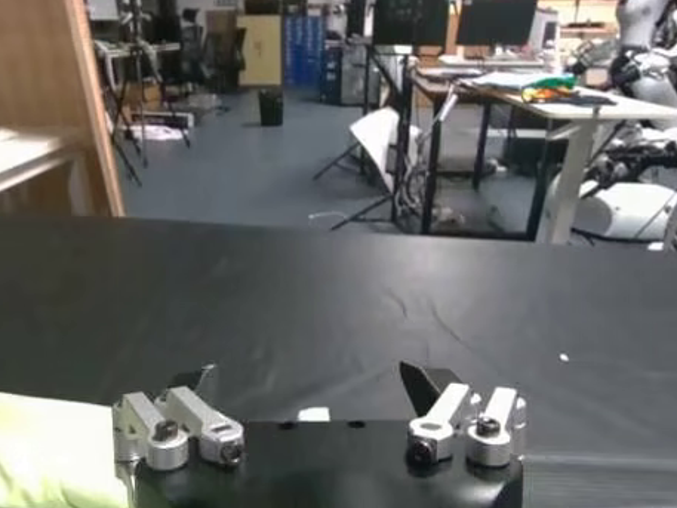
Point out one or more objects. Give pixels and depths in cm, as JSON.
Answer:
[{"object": "dark screen", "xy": [425, 11], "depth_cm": 195.1}]

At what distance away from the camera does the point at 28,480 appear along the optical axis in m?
0.25

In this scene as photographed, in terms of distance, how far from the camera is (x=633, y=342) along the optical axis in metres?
0.42

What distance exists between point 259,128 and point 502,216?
288.8 cm

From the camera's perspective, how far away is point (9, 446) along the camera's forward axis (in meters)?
0.27

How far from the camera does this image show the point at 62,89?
1366 millimetres

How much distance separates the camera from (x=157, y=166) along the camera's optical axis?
366.8 cm

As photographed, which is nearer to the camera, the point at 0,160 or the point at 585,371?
the point at 585,371

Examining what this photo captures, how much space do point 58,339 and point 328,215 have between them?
245.6cm

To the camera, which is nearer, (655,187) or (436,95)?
(436,95)

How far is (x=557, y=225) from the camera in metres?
1.61

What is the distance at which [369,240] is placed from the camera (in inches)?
22.88

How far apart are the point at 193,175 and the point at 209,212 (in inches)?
31.52

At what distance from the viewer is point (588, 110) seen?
1380 mm

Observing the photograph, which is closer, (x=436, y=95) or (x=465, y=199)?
(x=436, y=95)

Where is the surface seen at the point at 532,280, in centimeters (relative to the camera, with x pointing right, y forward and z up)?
(19.2, 51.0, -2.7)

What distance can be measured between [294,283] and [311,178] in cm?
304.2

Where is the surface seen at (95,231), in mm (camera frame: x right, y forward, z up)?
(-304, 582, 28)
